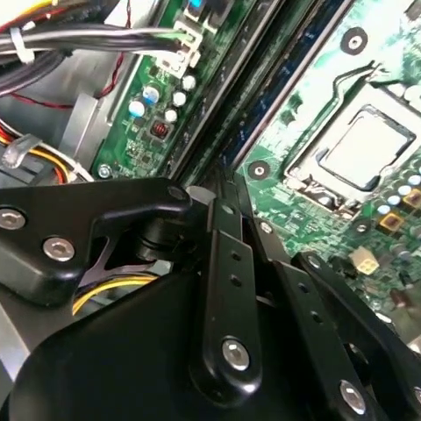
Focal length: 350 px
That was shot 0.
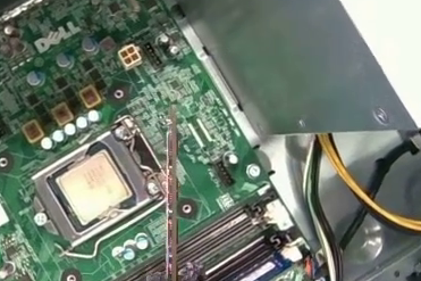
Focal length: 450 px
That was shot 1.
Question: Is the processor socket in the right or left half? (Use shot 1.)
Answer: left

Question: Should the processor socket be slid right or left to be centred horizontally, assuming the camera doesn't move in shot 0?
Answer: left

